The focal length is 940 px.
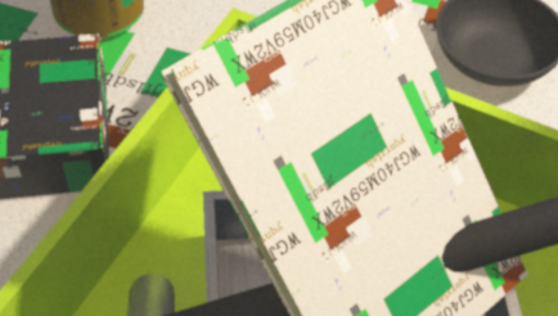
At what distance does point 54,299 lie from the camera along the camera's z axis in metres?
0.527

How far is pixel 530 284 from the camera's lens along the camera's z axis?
1.893 feet

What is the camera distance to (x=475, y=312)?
49.9cm

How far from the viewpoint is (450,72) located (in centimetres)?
69.7
